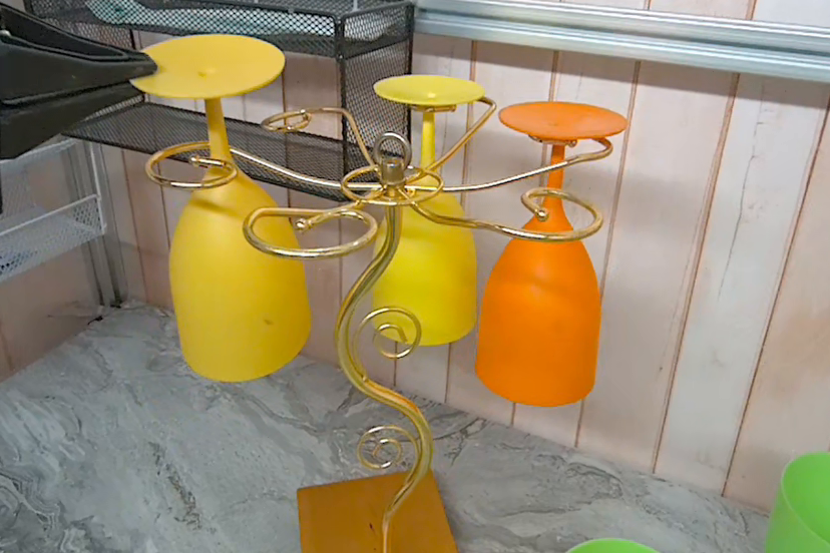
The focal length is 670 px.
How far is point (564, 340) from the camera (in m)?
0.405
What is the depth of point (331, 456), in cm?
65.5
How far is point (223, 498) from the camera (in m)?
0.606
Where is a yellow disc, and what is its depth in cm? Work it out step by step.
Position in the image: (206, 65)
Edges: (157, 67), (283, 67)
Size in the image = 283 - 157 = 126 px
Real size ≈ 5.9 cm
Distance = focal length * real size / size in the image = 670 * 5.9 / 126 = 31.4 cm
